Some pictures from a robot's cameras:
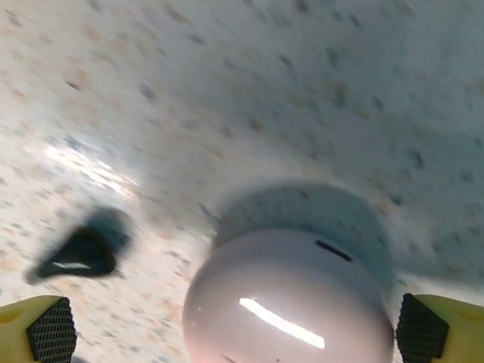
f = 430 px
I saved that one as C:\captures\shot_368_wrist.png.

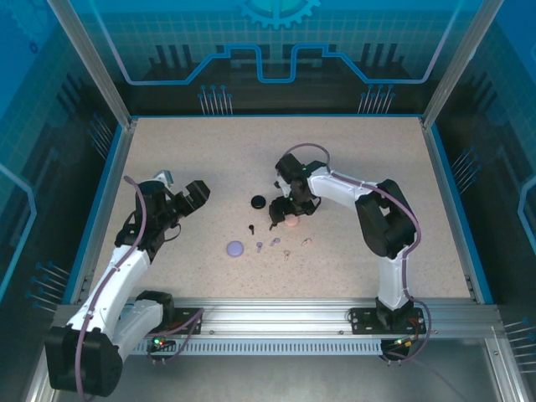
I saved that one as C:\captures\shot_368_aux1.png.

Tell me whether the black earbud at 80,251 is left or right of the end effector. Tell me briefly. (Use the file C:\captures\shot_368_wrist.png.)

From what I can see, left.

